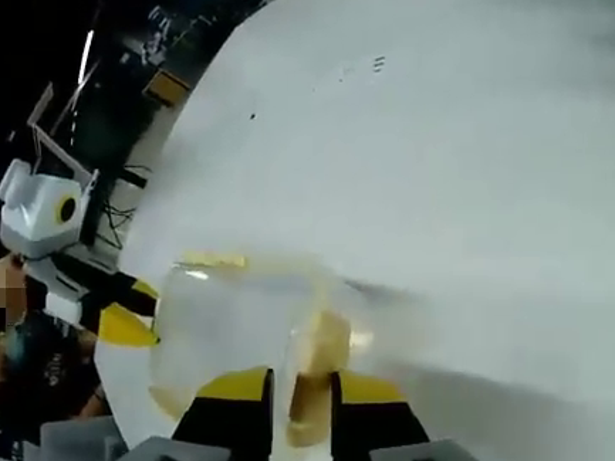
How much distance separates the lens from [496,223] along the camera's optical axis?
15.5 centimetres

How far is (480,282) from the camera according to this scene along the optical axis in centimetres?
15.0

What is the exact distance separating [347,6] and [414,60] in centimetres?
26.2

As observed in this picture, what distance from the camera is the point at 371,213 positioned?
0.221 m

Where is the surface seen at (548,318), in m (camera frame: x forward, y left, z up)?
(0.115, -0.128, -0.044)

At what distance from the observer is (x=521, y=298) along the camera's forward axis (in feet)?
0.426

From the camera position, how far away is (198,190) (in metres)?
0.463

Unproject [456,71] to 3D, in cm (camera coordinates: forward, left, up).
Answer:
(21.2, -13.1, 13.9)

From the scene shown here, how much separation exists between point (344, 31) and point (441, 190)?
31.6 centimetres

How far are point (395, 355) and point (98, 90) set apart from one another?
6.154 m

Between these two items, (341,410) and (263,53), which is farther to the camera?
(263,53)

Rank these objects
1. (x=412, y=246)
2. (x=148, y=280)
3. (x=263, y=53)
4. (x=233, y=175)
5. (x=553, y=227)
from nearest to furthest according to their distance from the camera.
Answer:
(x=553, y=227), (x=412, y=246), (x=233, y=175), (x=148, y=280), (x=263, y=53)

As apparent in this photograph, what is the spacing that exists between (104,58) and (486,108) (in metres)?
6.155

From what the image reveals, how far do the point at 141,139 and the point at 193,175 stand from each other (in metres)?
5.174

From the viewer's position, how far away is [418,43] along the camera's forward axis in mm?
256

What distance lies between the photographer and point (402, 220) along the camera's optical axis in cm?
20.1

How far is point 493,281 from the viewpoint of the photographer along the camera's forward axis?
0.145 metres

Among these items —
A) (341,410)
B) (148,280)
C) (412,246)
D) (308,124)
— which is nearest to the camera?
(341,410)

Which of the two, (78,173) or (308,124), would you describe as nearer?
(308,124)

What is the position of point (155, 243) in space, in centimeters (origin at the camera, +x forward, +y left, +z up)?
(52.0, 28.8, -2.2)

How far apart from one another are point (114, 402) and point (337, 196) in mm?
585

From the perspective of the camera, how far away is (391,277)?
191 millimetres

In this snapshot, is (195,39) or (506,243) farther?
(195,39)
